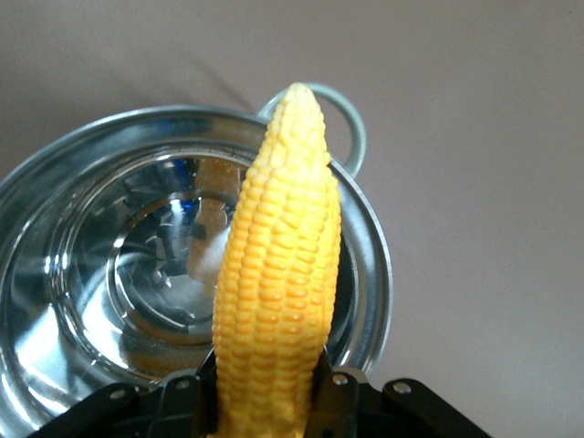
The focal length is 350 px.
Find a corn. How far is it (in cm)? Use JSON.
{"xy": [276, 283], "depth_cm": 11.1}
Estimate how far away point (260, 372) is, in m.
0.111
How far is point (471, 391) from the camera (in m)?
0.448
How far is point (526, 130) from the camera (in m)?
0.401
